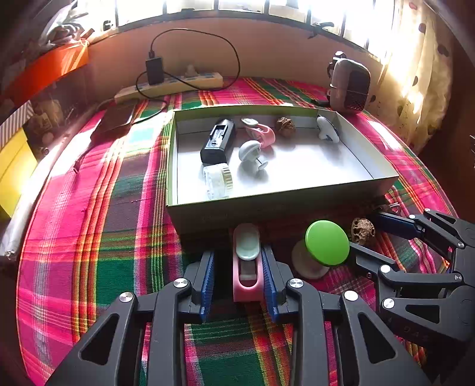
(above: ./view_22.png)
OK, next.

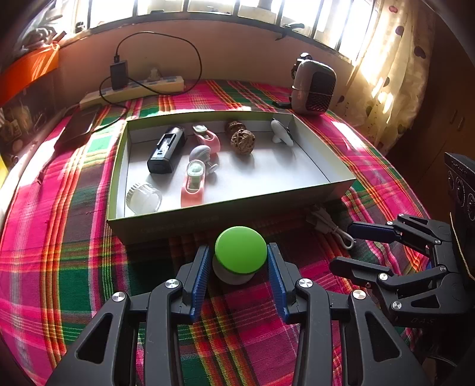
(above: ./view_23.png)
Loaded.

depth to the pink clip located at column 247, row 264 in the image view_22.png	4 in
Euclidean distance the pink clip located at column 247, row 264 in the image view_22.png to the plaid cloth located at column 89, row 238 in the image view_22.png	6 in
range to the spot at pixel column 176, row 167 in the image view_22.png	7 in
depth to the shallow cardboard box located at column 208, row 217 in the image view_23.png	5 in
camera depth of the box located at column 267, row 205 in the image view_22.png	5 in
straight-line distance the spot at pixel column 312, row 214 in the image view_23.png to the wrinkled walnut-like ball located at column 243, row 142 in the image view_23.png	4 in
